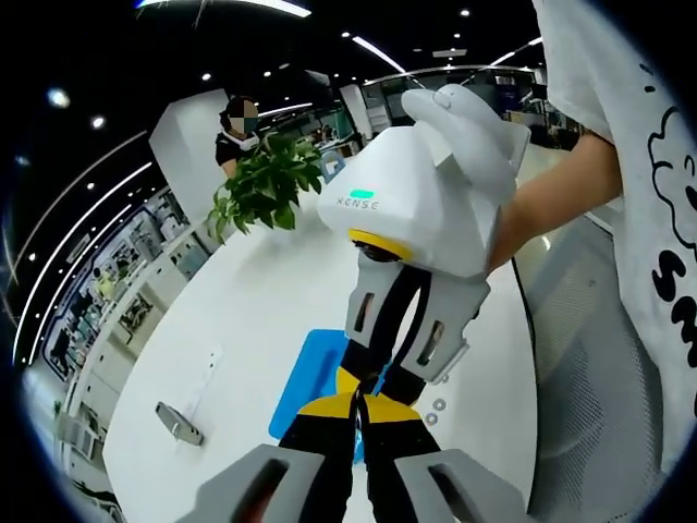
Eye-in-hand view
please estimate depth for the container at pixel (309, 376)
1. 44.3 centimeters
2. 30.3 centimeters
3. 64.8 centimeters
2
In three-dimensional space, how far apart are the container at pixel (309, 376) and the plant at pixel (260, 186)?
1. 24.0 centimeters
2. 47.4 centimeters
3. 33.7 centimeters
2
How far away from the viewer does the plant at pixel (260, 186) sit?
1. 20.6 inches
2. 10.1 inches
1
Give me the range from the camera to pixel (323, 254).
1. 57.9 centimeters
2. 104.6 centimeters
1
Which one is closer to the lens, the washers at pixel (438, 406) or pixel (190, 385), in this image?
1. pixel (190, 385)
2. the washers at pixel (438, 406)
2
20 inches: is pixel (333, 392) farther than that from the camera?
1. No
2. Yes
1
